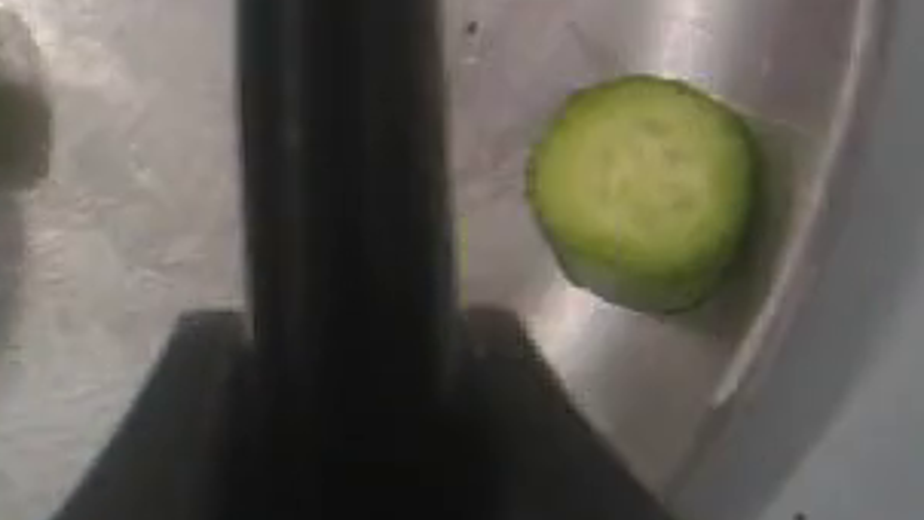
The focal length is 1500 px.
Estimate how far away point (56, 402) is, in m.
0.214
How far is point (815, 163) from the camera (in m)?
0.194
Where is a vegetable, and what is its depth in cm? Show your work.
Location: (644, 166)
Edges: (593, 287), (691, 90)
Span in the image = √((691 - 593)² + (287 - 90)²) = 220 px
Actual span ≈ 2.8 cm
Distance = focal length · actual span / span in the image = 1500 · 2.8 / 220 = 19.1 cm
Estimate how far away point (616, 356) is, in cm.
19.6
